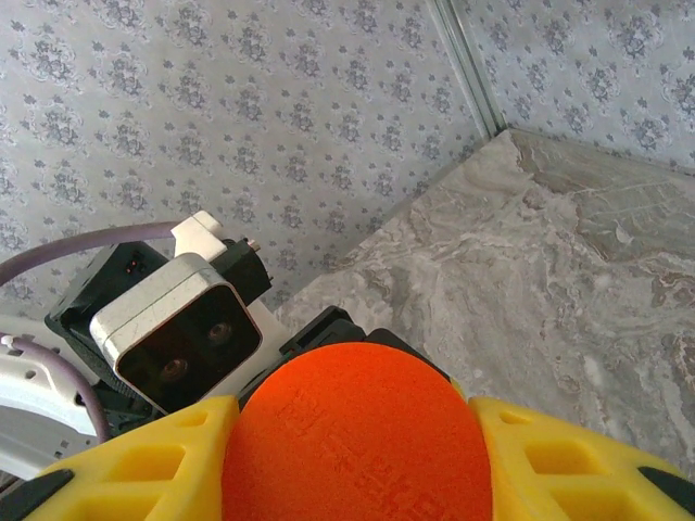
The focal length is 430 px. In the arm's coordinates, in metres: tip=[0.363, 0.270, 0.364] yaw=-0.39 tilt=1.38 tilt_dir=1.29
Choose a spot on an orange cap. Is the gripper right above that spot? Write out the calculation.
Orange cap: pixel (355, 433)
Spot straight below the gripper: (353, 421)
Offset right in the picture: about 0.006 m
Offset up in the picture: about -0.010 m
Picture right, in the arm's axes = (cos(yaw), sin(yaw)) = (cos(-0.39), sin(-0.39)) = (0.925, -0.380)
Picture up, in the arm's axes = (-sin(yaw), cos(yaw)) = (0.380, 0.925)
Move = offset right * picture right + offset up * picture up = 0.006 * (0.925, -0.380) + (-0.010) * (0.380, 0.925) = (0.002, -0.012) m
New position = tip + move = (0.363, 0.270) + (0.002, -0.012) = (0.365, 0.258) m
Distance to move = sqrt(0.002^2 + (-0.012)^2) = 0.012 m
Lined up (within 0.02 m)? 0.012 < 0.02, so yes
